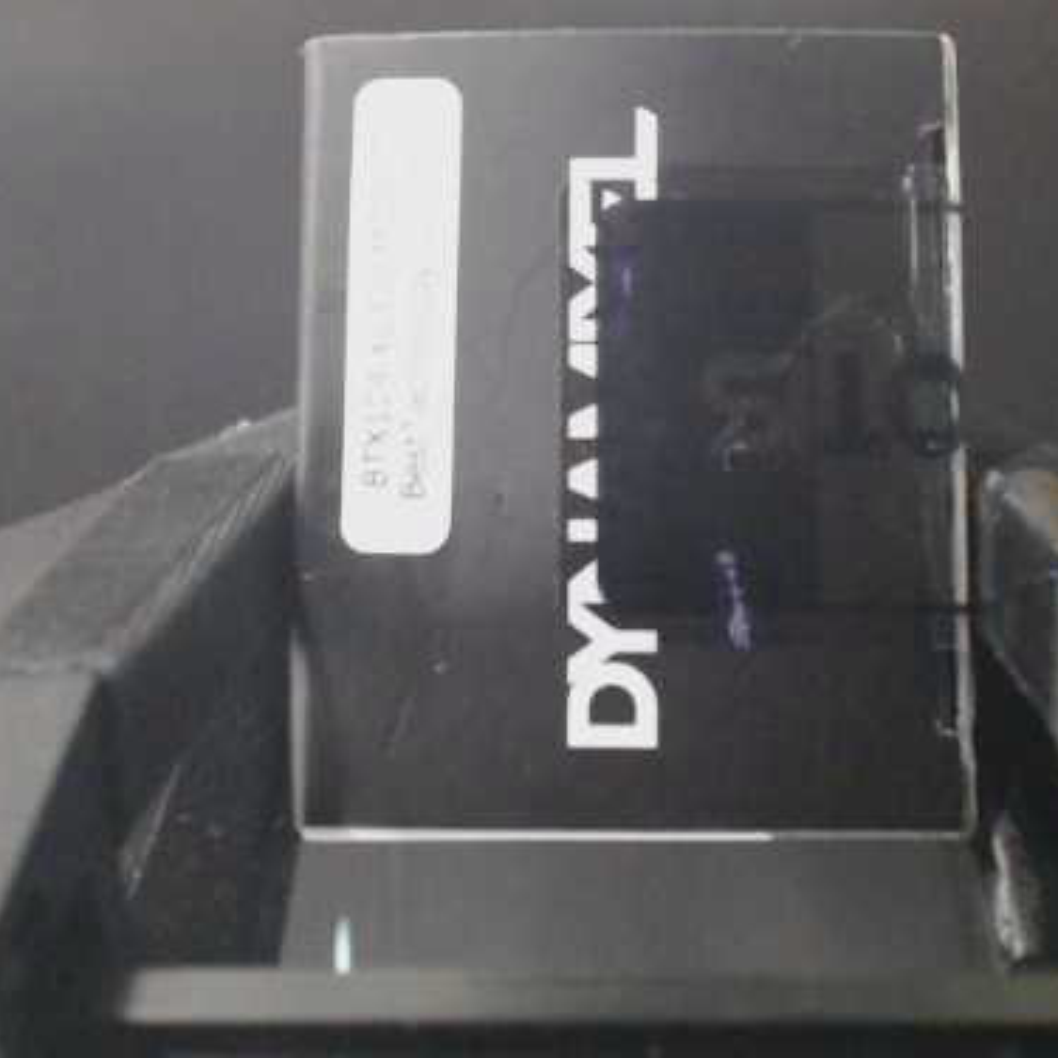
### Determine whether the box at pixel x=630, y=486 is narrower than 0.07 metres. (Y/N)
Y

